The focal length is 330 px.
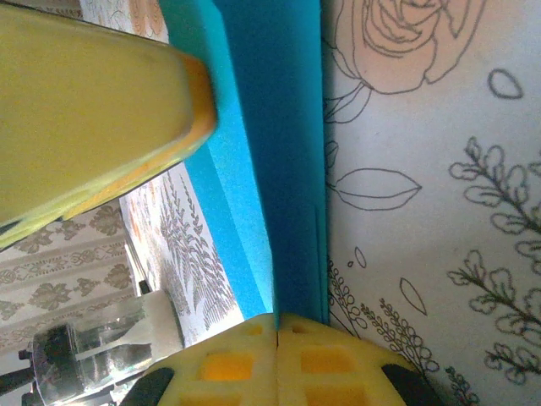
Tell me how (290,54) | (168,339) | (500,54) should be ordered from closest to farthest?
(500,54)
(290,54)
(168,339)

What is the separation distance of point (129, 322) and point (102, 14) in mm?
279

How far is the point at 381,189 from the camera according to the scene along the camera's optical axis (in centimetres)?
6.0

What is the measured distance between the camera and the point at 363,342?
0.234ft

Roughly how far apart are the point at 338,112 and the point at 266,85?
15mm

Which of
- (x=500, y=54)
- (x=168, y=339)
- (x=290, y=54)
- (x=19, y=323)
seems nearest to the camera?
(x=500, y=54)

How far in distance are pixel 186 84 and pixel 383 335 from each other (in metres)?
0.064

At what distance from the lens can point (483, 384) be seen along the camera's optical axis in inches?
2.01

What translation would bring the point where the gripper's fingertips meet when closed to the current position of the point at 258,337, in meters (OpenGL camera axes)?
(-0.005, 0.005, 0.019)

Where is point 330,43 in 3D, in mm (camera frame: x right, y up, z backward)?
(11, 31, -63)

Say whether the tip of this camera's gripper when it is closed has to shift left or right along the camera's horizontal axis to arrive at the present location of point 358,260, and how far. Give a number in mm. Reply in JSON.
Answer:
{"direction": "right", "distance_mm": 17}

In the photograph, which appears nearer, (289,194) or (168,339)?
(289,194)

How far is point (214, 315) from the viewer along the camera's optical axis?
18.5cm

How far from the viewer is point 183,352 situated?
0.069 metres

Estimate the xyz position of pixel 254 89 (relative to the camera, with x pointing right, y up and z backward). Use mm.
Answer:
(-4, 22, -65)

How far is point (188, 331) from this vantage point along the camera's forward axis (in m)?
0.270

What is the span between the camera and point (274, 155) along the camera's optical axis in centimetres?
7.1

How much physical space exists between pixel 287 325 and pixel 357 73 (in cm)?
5.8

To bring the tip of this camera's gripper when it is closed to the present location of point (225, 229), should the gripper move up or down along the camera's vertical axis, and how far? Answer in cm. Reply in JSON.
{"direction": "up", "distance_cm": 2.6}

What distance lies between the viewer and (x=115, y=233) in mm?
677

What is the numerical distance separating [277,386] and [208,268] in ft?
0.401

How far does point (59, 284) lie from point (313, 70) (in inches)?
30.09

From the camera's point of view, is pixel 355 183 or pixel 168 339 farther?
pixel 168 339

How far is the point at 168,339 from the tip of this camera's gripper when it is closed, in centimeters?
24.1

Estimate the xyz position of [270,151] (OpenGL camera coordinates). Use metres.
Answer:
(-0.001, 0.011, -0.071)

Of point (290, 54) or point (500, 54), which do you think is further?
point (290, 54)

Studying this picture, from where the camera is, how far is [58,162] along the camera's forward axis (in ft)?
0.176
